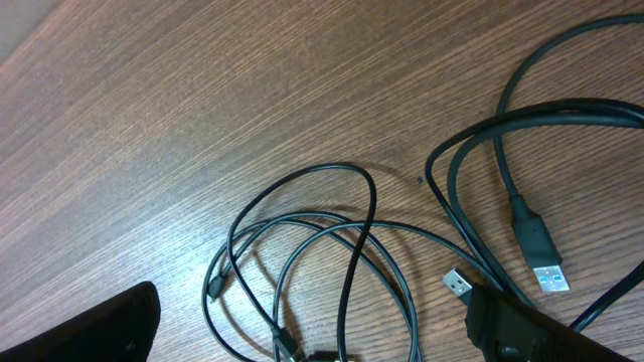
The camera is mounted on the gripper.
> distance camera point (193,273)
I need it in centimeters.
~23.9 centimeters
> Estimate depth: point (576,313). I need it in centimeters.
~16.0 centimeters
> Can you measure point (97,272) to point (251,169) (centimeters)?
~17.0 centimeters
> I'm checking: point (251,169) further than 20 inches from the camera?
no
